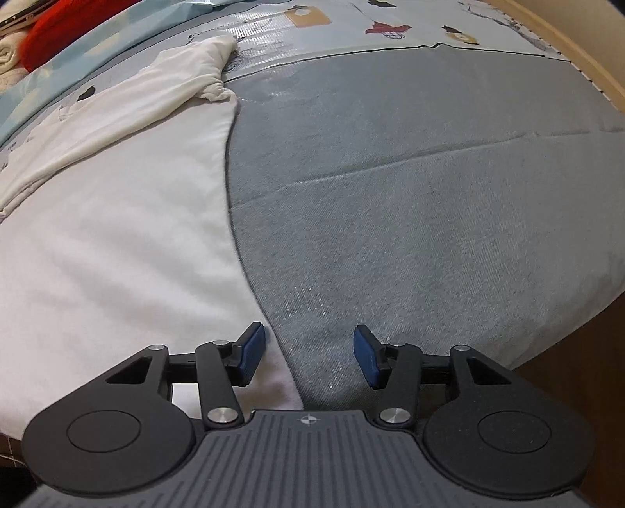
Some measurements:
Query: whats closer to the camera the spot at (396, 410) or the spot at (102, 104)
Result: the spot at (396, 410)
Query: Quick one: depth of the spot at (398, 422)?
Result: about 2.2 inches
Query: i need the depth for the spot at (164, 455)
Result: about 1.6 inches
